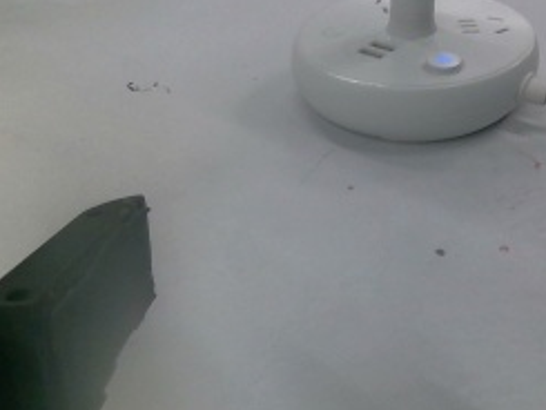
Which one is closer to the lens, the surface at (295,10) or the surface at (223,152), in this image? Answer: The surface at (223,152)
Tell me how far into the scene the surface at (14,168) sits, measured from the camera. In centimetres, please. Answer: 23.8 cm
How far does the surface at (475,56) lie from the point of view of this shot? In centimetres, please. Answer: 19.9 cm
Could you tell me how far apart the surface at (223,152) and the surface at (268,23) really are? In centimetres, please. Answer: 14.3 cm
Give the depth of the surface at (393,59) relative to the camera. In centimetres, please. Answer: 20.7 cm
